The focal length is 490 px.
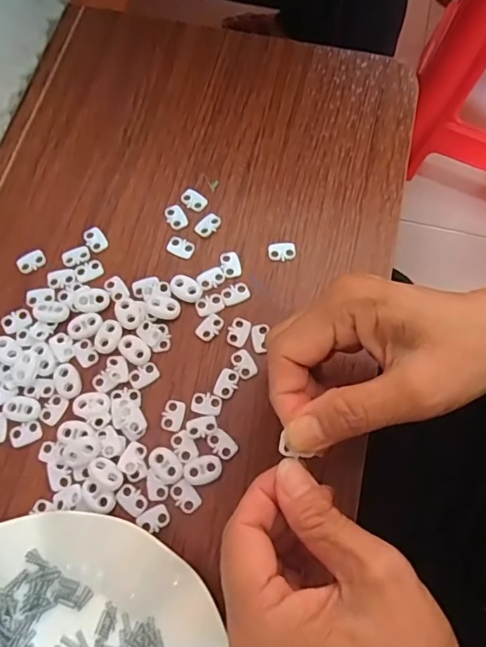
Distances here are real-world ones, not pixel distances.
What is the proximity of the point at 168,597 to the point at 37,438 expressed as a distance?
121 mm

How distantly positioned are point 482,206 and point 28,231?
0.886m

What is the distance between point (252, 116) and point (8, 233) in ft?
0.663

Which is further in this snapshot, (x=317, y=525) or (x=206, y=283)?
(x=206, y=283)

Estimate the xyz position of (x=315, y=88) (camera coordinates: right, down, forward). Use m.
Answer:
(0.058, -0.188, 0.394)

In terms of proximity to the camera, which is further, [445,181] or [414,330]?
[445,181]

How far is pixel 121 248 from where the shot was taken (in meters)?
0.346

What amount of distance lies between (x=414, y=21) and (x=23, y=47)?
4.148 ft

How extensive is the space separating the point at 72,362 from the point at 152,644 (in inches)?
6.53

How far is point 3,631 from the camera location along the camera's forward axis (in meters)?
0.259

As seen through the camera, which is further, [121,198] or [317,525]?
[121,198]

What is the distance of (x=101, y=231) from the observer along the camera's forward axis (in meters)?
0.348

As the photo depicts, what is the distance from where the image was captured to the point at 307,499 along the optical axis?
0.213 meters

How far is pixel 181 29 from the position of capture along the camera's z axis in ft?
1.358

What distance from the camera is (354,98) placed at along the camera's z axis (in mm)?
388

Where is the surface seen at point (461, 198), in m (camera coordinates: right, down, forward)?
(0.430, -0.245, 0.969)

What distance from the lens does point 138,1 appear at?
0.524 metres

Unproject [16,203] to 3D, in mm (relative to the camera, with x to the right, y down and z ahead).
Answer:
(-165, -87, 358)

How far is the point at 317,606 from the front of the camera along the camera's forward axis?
0.604ft

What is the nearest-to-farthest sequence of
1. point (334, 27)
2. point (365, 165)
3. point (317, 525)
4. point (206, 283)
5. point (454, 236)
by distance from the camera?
point (317, 525)
point (206, 283)
point (365, 165)
point (334, 27)
point (454, 236)

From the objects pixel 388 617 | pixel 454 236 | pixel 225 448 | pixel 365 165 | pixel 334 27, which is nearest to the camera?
pixel 388 617

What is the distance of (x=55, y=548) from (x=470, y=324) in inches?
9.47

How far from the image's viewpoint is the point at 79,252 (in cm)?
34.1
